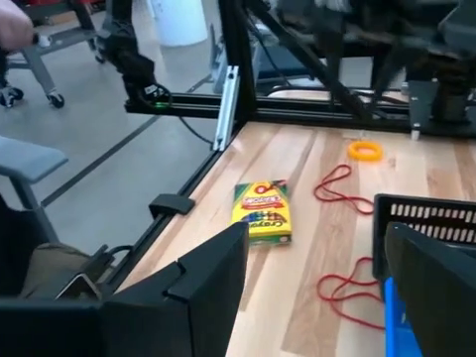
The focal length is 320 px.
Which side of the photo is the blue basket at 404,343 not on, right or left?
left
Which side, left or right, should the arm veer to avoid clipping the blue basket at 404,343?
left
